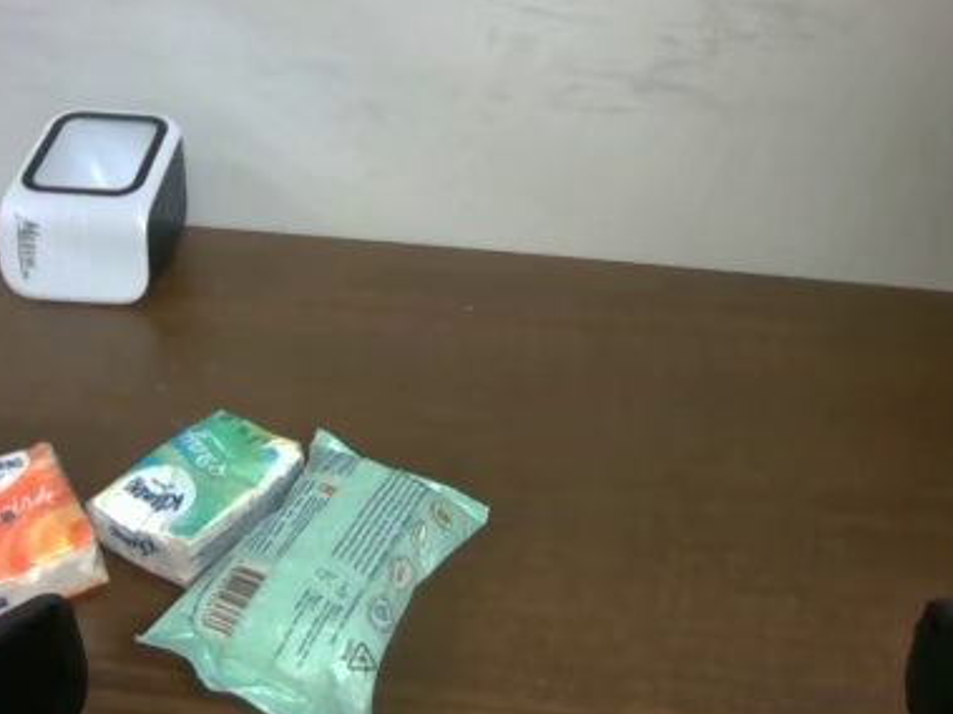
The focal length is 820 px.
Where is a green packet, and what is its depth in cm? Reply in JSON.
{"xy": [282, 622], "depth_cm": 26.2}
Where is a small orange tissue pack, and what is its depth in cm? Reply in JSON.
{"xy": [3, 549], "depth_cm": 29.1}
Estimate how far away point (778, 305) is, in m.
0.583
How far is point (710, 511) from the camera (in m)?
0.379
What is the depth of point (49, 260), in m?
0.489
